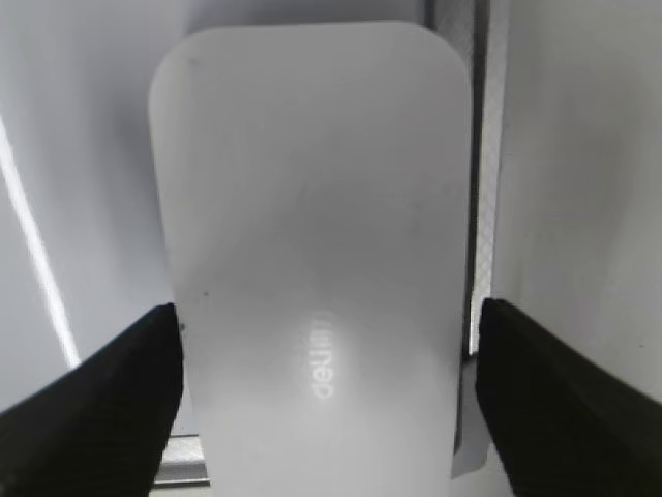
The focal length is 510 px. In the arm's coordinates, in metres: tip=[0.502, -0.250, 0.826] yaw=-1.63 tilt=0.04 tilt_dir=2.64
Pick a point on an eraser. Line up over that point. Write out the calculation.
Eraser: pixel (326, 331)
Spot straight below the gripper: (328, 336)
Gap right in the picture ≈ 0.000 m
Gap up in the picture ≈ 0.005 m
Picture right, in the arm's axes = (cos(yaw), sin(yaw)) = (cos(-1.63), sin(-1.63)) = (-0.059, -0.998)
Picture up, in the arm's axes = (-sin(yaw), cos(yaw)) = (0.998, -0.059)
Move = gap right · picture right + gap up · picture up = 0.000 · (-0.059, -0.998) + 0.005 · (0.998, -0.059) = (0.005, 0.000) m
Goal = tip + move = (0.502, -0.250) + (0.005, 0.000) = (0.507, -0.250) m
Distance to move = √(0.005² + 0.000²) = 0.005 m
Lined up before the move (within 0.02 m)? 0.005 < 0.02, so yes
